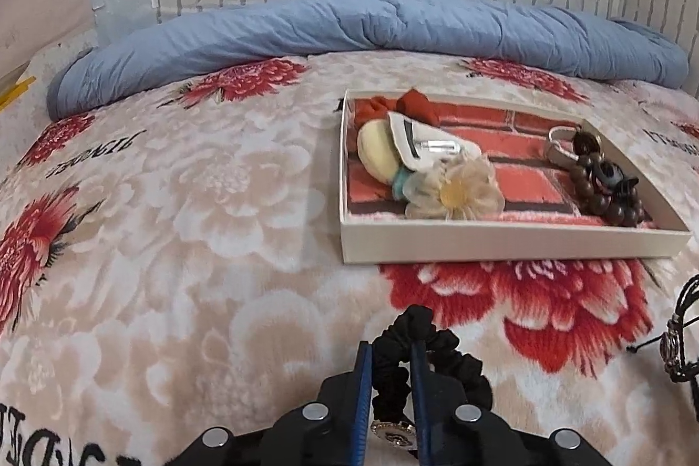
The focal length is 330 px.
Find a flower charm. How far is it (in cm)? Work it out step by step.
Pixel: (459, 188)
Edge pixels: (403, 195), (494, 182)
Size in the image = sqrt((494 - 403)**2 + (195 - 182)**2) = 92 px
Real size ~ 6.7 cm
Depth = focal length * real size / size in the image = 330 * 6.7 / 92 = 24.0 cm
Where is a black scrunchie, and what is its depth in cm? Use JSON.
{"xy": [391, 348], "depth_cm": 11.4}
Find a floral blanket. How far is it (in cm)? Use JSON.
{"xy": [161, 288], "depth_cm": 18.0}
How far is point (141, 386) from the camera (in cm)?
13.7
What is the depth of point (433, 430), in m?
0.072
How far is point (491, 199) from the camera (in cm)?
21.8
